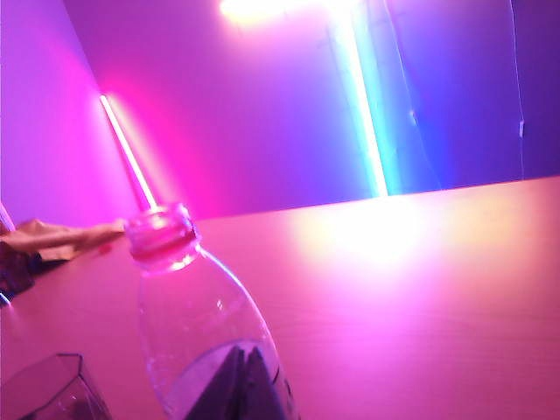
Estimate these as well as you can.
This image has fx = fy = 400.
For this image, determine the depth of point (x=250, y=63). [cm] 201.2 centimetres
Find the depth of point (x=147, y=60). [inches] 89.9 inches
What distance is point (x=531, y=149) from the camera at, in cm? 163.2 centimetres
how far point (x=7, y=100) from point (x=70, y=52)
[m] 0.550 metres
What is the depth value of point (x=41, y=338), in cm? 63.6 centimetres
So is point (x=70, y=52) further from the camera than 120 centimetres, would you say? yep
